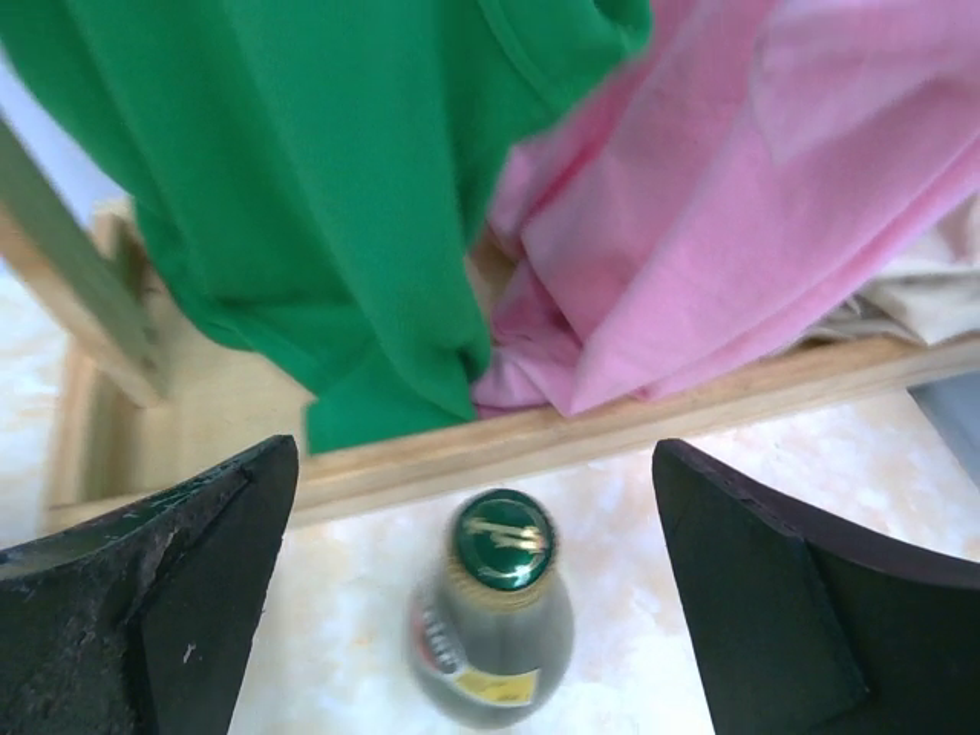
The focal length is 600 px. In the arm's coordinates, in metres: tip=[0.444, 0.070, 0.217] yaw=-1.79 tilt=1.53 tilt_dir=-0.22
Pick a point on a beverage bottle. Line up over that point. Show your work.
Beverage bottle: at (495, 637)
Spot straight below the gripper: (478, 644)
Gap right in the picture: about 0.006 m
Gap up in the picture: about -0.031 m
Picture right, in the arm's axes = (cos(yaw), sin(yaw)) = (cos(-1.79), sin(-1.79)) = (-0.217, -0.976)
Picture up, in the arm's axes = (-sin(yaw), cos(yaw)) = (0.976, -0.217)
Move = gap right * picture right + gap up * picture up = 0.006 * (-0.217, -0.976) + (-0.031) * (0.976, -0.217) = (-0.032, 0.001) m
New position = tip + move = (0.444, 0.070) + (-0.032, 0.001) = (0.412, 0.071) m
Length of the move = sqrt((-0.032)^2 + 0.001^2) = 0.032 m
Already lined up (within 0.02 m)? 0.032 >= 0.02, so no
